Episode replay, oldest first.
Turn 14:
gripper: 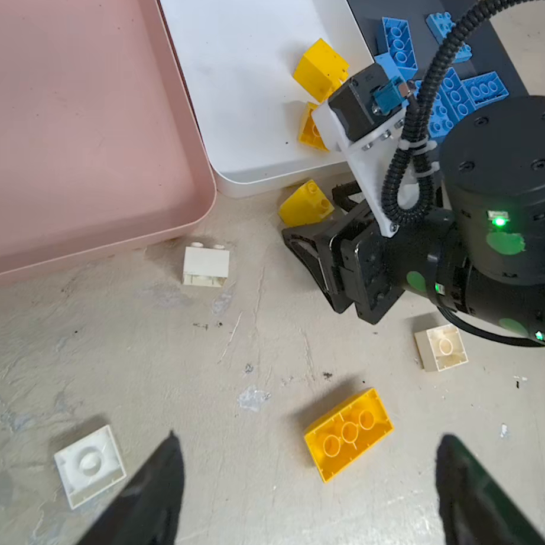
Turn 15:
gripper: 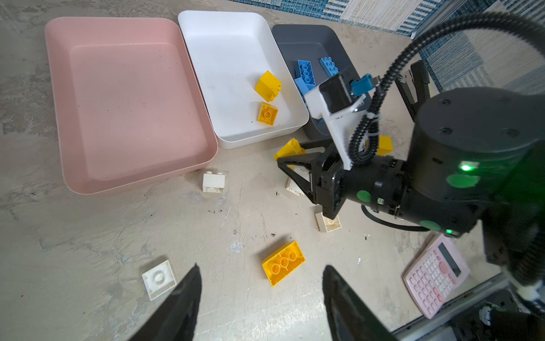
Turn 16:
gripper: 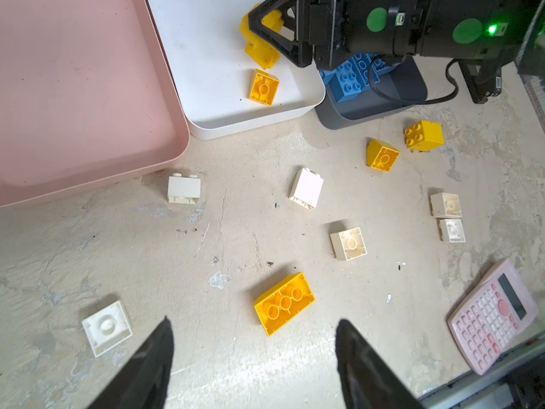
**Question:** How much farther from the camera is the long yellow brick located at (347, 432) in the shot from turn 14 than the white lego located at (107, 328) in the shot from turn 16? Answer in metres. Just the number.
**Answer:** 0.065

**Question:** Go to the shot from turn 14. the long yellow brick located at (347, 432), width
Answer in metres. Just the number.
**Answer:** 0.038

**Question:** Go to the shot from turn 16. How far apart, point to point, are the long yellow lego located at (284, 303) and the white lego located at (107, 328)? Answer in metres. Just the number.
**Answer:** 0.169

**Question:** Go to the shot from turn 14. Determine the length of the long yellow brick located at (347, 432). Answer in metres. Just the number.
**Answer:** 0.064

